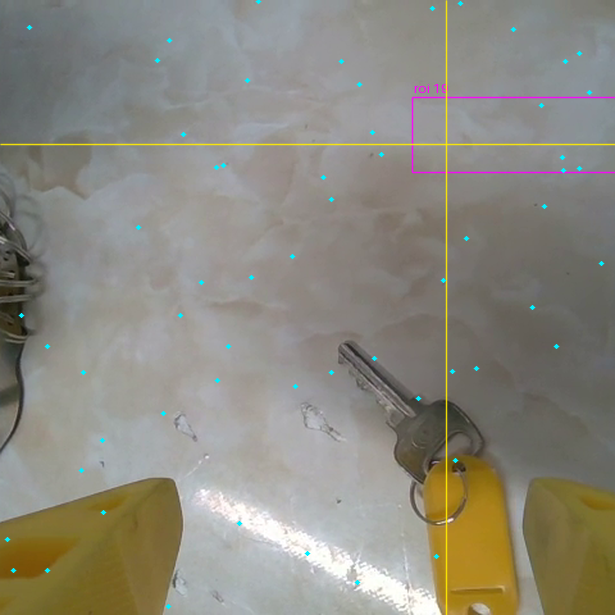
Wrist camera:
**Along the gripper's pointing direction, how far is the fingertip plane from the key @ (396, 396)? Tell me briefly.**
Looks like 5.9cm.

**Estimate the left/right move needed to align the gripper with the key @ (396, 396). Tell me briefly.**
About 1.4cm to the right, I think.

